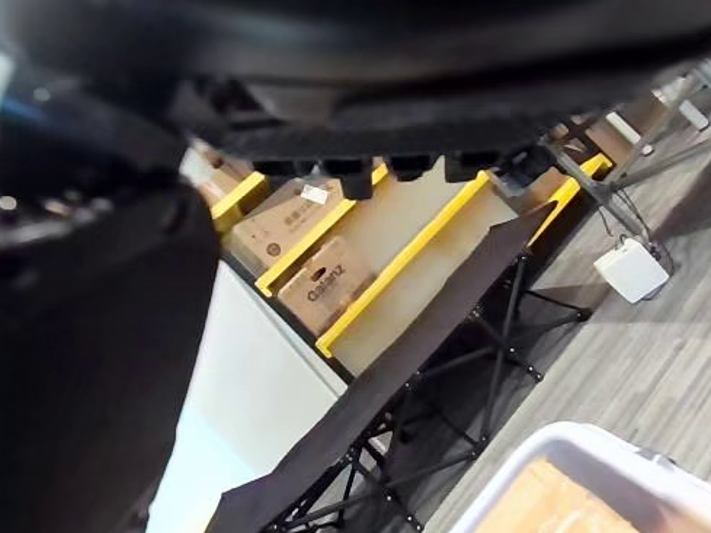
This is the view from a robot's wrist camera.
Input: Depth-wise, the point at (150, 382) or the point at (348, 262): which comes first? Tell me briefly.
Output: The nearer one is the point at (150, 382).
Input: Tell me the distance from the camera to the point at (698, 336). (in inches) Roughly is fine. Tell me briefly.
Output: It's about 48 in away.
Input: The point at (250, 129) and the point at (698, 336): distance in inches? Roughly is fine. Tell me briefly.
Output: Approximately 59 in.
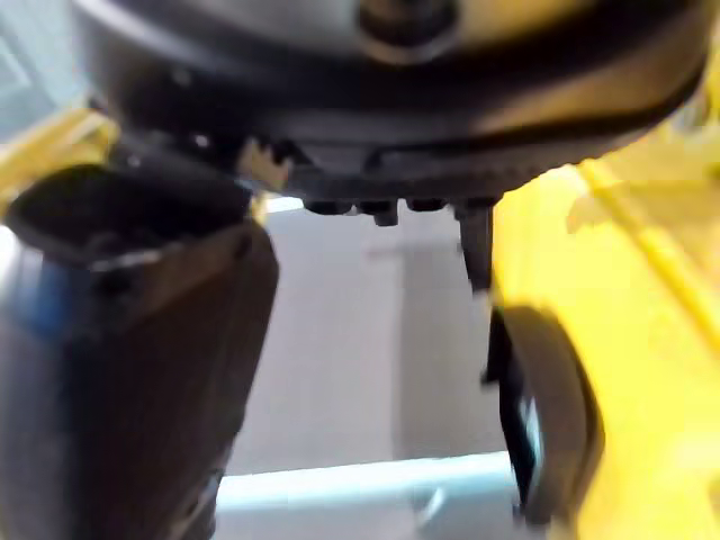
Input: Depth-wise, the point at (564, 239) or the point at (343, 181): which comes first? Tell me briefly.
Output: The nearer one is the point at (343, 181).
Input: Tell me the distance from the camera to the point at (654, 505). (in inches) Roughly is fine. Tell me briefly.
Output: It's about 4 in away.
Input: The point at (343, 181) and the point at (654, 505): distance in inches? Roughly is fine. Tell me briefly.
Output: Approximately 6 in.
